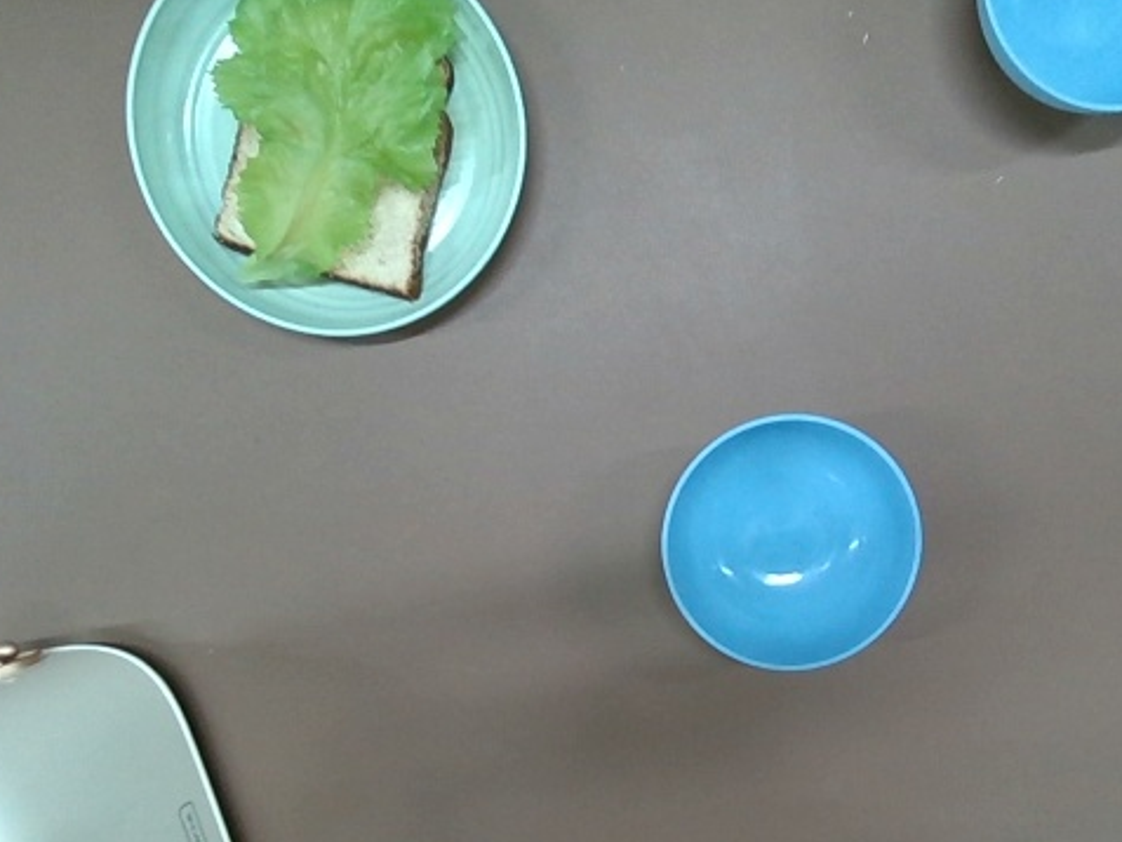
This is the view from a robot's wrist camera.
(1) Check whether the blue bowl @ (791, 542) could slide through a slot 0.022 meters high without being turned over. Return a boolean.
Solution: False
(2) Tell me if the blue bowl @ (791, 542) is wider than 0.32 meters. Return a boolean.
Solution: False
